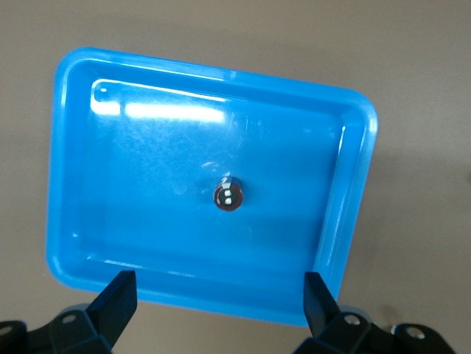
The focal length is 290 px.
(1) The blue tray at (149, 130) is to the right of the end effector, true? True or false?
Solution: false
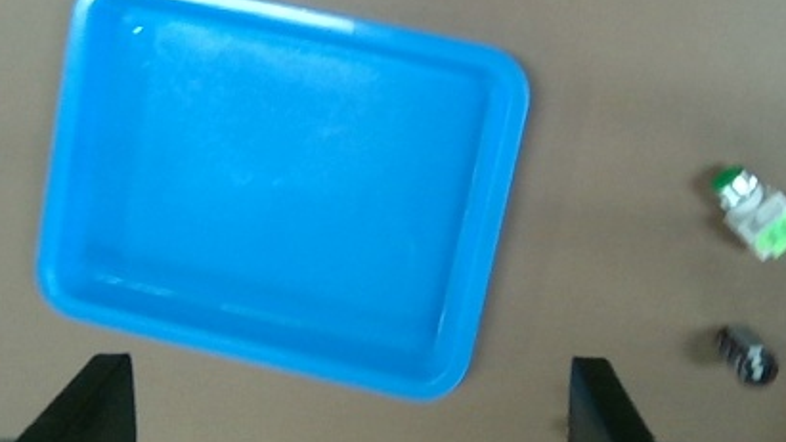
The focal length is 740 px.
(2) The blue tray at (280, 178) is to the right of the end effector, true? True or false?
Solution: false
